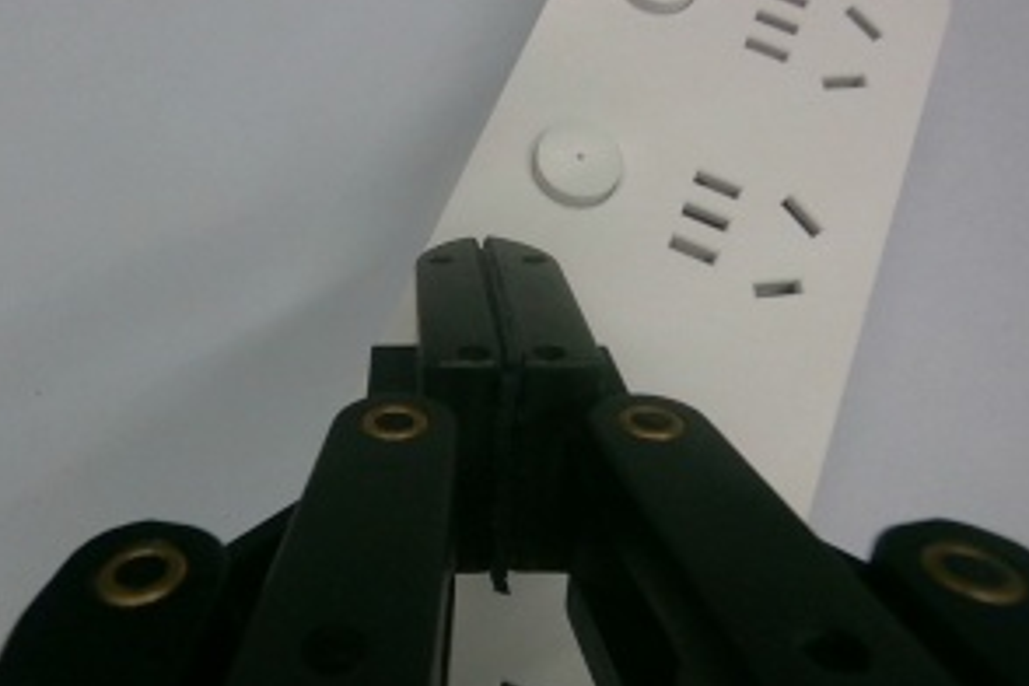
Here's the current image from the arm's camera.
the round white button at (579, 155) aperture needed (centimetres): 1.4
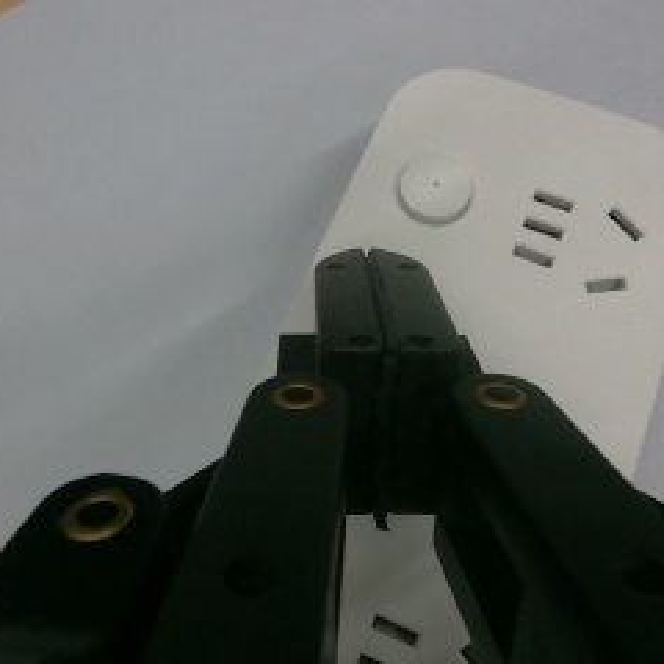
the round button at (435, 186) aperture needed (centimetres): 1.4
